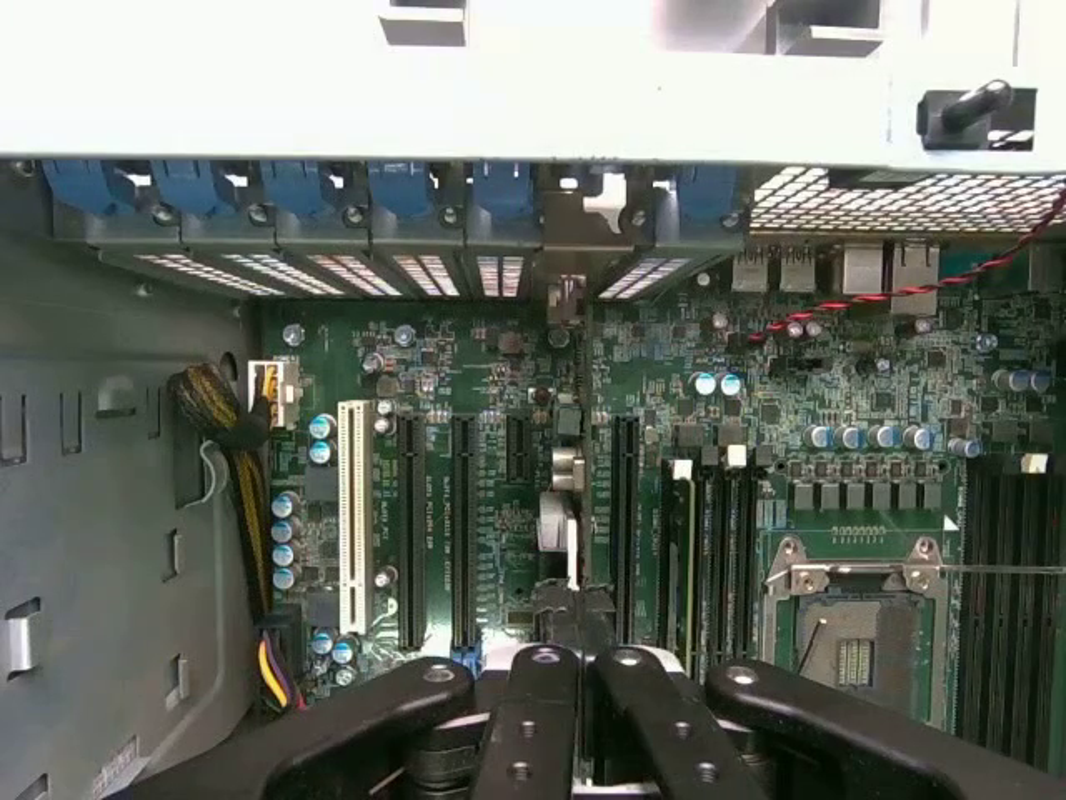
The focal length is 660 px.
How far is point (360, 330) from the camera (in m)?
0.248
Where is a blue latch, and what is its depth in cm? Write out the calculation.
Position in the image: (410, 187)
Edges: (372, 190), (428, 190)
Span in the image = 428 - 372 = 56 px
True span ≈ 1.1 cm
Depth = focal length * true span / span in the image = 660 * 1.1 / 56 = 13.0 cm
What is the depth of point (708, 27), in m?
0.264
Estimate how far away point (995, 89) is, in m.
0.095
